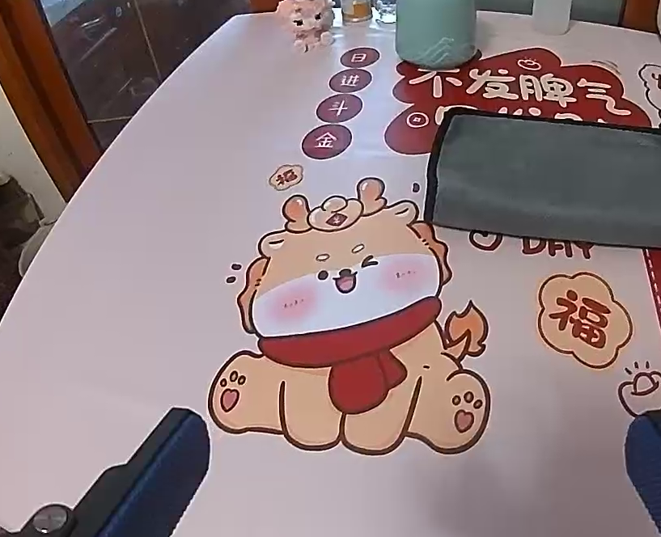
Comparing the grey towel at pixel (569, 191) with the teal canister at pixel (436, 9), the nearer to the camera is the grey towel.
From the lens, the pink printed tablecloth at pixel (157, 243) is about 49.0 cm away.
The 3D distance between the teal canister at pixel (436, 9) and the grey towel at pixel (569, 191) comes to 29.8 cm.
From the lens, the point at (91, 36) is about 107.1 cm away.
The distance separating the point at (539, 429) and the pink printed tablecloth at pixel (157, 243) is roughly 39.3 cm.
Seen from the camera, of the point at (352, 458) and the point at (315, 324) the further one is the point at (315, 324).
